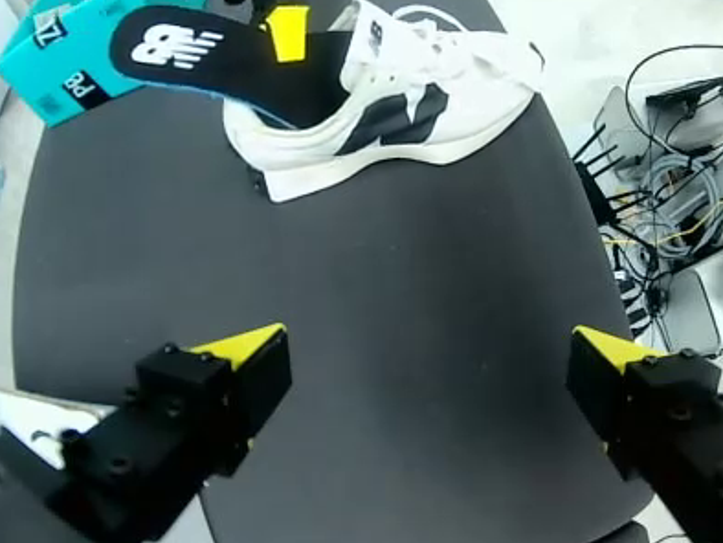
From the lens, the surface at (676, 228) is about 31.8 inches away.
Weighing the surface at (160, 285) against the sneaker located at (415, 98) for camera distance, the nearer is the sneaker located at (415, 98).
Measured from the camera, the farther of the surface at (501, 46) and the surface at (611, 200) is the surface at (611, 200).
Seen from the camera, the surface at (566, 175) lies at a depth of 12.2 inches.
Between the surface at (232, 74) and the surface at (621, 376), the one that comes first in depth is the surface at (621, 376).
The estimated distance from the sneaker located at (415, 98) to the surface at (501, 46) is 3.8 inches.
